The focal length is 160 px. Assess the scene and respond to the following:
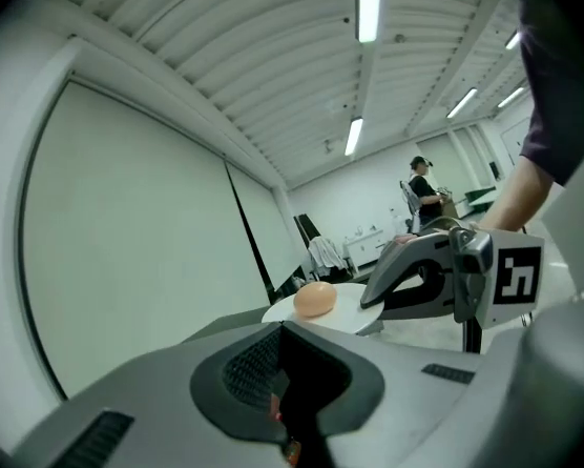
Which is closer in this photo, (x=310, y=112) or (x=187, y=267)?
(x=187, y=267)

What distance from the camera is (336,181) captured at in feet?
14.726

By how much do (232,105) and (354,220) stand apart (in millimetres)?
3858

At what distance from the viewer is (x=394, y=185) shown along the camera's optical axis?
415.9cm

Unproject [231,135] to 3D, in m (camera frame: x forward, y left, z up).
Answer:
(1.842, 0.779, 1.319)

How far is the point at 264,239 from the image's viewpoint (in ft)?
6.936

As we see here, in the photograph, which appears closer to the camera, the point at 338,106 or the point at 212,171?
the point at 212,171

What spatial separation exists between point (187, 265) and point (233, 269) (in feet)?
1.612

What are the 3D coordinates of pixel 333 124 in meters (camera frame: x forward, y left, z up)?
(2.803, -0.838, 2.176)

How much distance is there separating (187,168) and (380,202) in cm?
458.9

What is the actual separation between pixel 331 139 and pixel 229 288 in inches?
143.24

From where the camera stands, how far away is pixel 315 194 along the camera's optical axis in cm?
456.9

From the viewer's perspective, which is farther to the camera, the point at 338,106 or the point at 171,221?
the point at 338,106

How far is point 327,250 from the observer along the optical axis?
2887 millimetres

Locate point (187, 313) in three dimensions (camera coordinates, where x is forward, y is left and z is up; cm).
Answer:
(71.6, 57.9, -44.2)

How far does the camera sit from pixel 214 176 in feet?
5.237

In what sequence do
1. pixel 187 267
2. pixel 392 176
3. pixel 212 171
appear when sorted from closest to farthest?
pixel 187 267 → pixel 212 171 → pixel 392 176

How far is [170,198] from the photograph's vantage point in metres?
0.904

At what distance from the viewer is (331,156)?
4112mm

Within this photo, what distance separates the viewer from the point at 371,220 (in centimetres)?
422.6

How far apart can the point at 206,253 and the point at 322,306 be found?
1.114m

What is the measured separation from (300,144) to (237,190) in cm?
193.5

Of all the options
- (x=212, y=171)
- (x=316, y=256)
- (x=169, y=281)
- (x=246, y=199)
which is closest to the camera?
(x=169, y=281)
